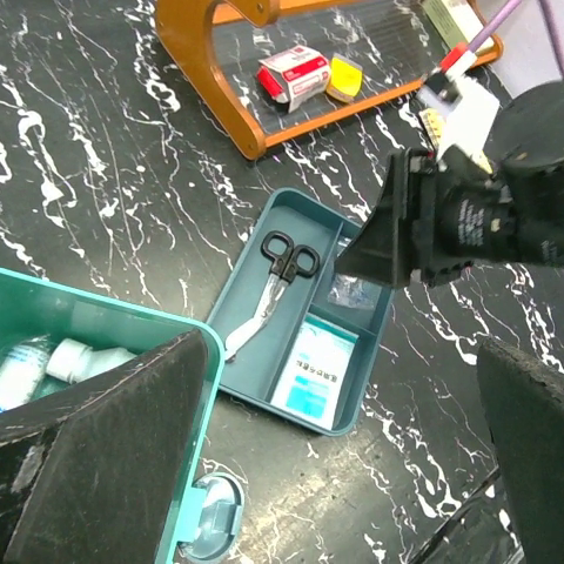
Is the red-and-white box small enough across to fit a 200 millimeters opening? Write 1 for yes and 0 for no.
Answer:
1
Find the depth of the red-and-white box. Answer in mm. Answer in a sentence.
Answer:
The distance from the camera to the red-and-white box is 518 millimeters.
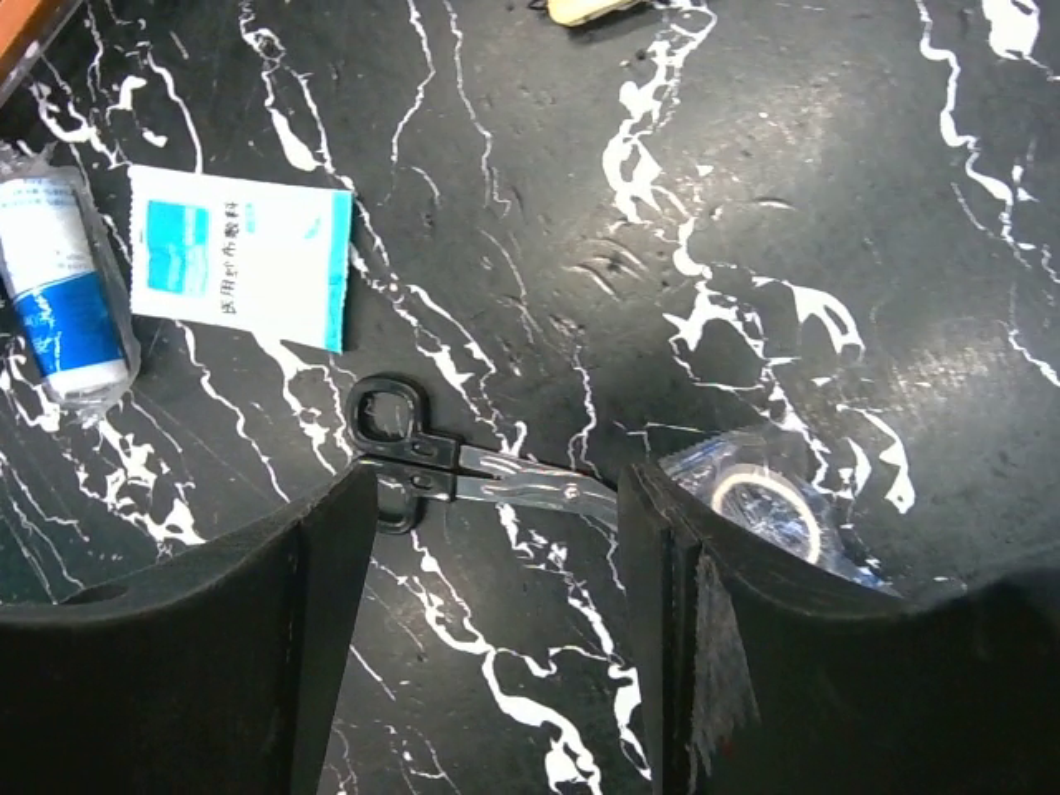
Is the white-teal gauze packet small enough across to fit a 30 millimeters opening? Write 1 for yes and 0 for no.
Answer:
0
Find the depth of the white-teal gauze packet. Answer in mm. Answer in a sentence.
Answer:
The distance from the camera to the white-teal gauze packet is 249 millimeters.
